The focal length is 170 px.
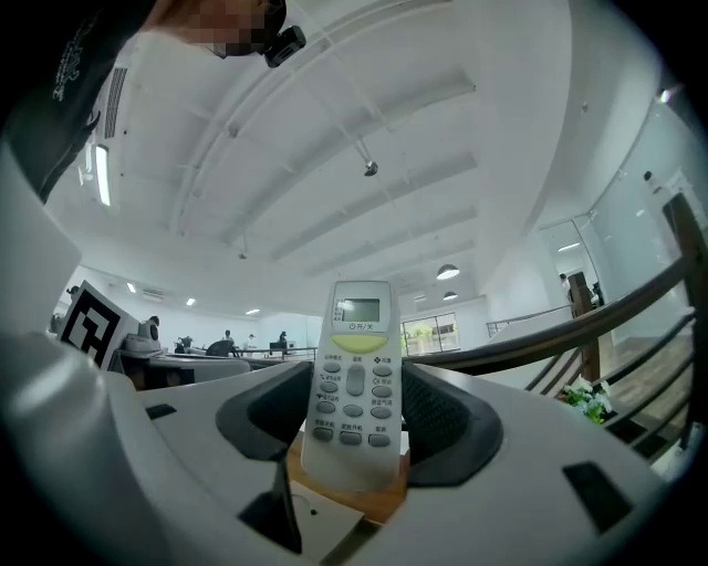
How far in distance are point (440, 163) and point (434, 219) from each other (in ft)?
5.203

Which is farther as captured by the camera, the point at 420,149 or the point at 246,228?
the point at 246,228

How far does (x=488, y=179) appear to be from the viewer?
226.0cm

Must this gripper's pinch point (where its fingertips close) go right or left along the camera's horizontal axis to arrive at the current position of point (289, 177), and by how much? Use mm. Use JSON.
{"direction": "left", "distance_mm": 1101}

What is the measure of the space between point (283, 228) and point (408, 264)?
4031 millimetres

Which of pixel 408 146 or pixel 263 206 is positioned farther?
pixel 263 206

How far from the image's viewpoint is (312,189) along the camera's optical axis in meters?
2.860

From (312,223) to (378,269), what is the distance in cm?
300.2

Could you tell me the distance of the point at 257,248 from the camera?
168.37 inches

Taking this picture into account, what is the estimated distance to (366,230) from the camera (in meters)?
4.158

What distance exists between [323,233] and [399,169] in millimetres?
2177

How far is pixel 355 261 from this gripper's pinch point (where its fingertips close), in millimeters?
5160

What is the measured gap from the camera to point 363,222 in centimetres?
385.3

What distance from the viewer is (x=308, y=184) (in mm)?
2671

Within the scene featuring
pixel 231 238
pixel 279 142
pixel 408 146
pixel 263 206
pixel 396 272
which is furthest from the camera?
pixel 396 272

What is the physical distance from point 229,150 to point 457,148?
11.476ft

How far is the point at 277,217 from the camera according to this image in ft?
11.007

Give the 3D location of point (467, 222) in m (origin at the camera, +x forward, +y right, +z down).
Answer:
(3.726, 2.925, -1.542)

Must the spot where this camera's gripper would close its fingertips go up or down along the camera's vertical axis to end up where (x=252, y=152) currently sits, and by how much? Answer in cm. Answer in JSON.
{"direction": "up", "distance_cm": 198.3}

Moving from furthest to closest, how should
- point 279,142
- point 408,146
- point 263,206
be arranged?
1. point 263,206
2. point 408,146
3. point 279,142

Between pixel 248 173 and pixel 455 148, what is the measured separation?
11.452 ft

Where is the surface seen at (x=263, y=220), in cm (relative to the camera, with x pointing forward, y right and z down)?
(336.3, -202.7, -138.3)

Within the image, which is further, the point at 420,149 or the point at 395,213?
the point at 395,213

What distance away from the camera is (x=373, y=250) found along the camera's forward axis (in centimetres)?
476.5

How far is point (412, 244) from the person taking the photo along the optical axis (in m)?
4.667

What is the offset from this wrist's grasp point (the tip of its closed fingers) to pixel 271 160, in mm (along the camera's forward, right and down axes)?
(2004, -1279, -1942)

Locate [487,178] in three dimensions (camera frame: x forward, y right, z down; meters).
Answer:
(2.275, 2.414, -1.888)
